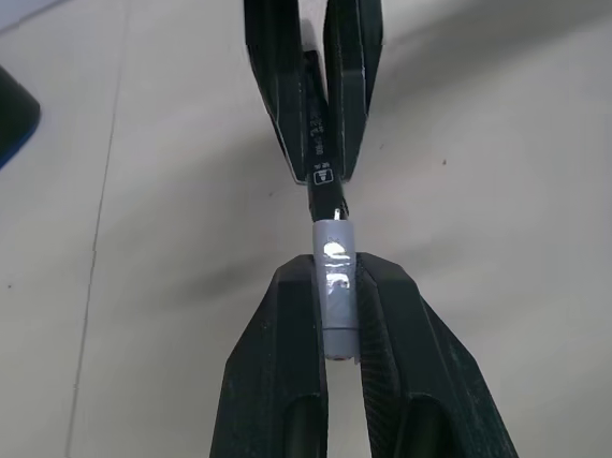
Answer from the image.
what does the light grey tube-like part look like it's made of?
shiny plastic
What is the distance between the camera and point (117, 95)? Answer in a sentence.
The camera is 36.3 centimeters from point (117, 95).
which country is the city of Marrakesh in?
Morocco
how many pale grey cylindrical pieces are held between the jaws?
just one
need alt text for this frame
Dark gripper jaws hold a slim black stick with a pale grey end over a whitish surface.
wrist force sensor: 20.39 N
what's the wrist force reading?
20.39 N
I need to know if the small light-grey cap @ (333, 251) is closer than 20 centimeters to the camera. True or false?
True
How much distance separates the camera from point (264, 69)? Tell me briefly.
Roughly 10.8 centimeters.
